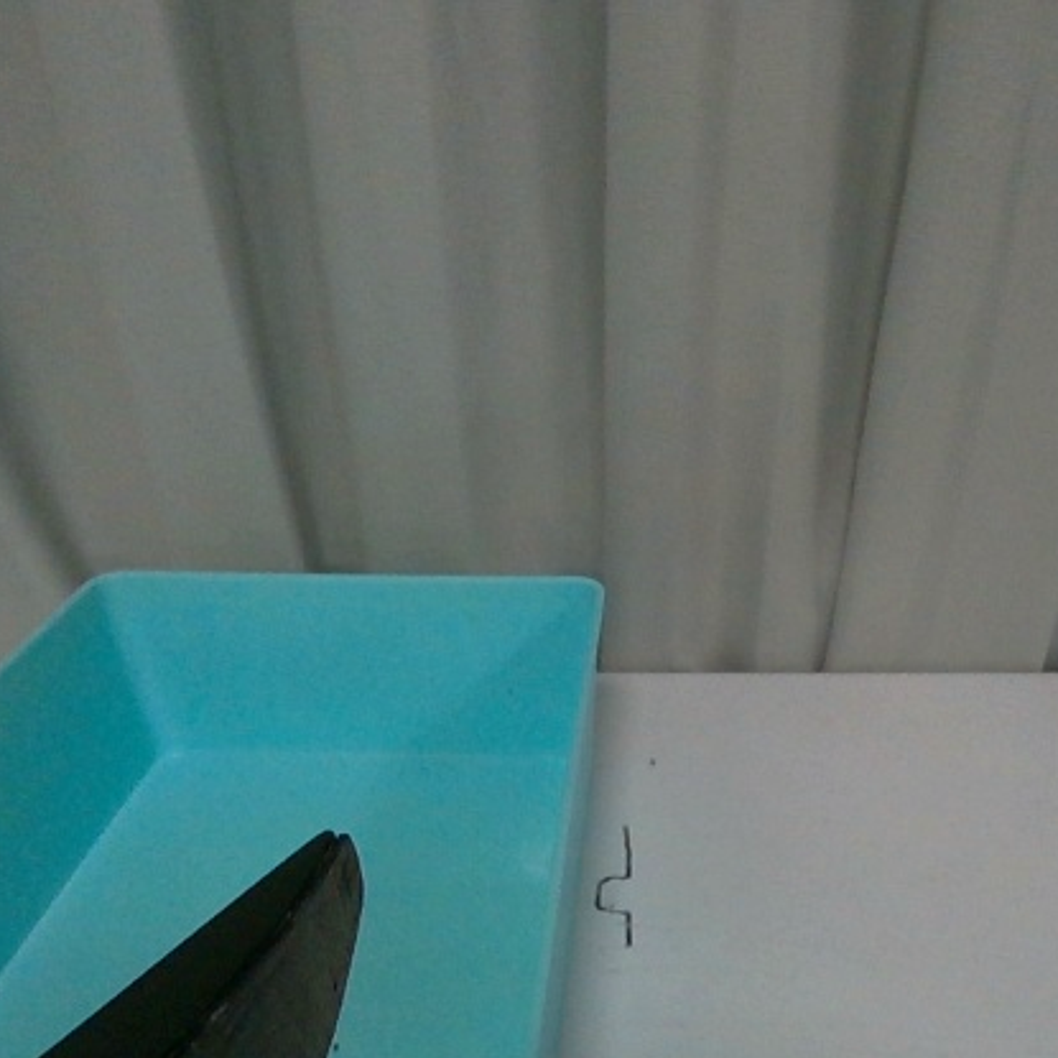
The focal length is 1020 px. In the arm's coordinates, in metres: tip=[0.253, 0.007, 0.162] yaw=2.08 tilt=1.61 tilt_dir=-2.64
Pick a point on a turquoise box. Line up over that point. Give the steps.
Turquoise box: at (233, 842)
Going straight down, the gripper lands: below the image
Gap right in the image ≈ -0.199 m
Gap up in the image ≈ 0.288 m
Image right, in the arm's axes = (cos(yaw), sin(yaw)) = (cos(2.08), sin(2.08)) = (-0.487, 0.873)
Image up, in the arm's axes = (-sin(yaw), cos(yaw)) = (-0.873, -0.487)
Move = gap right × image right + gap up × image up = -0.199 × (-0.487, 0.873) + 0.288 × (-0.873, -0.487) = (-0.155, -0.314) m
Goal = tip + move = (0.253, 0.007) + (-0.155, -0.314) = (0.098, -0.307) m
Length of the move = √((-0.155)² + (-0.314)²) = 0.350 m
Lined up already (within 0.02 m)? 0.350 ≥ 0.02, so no
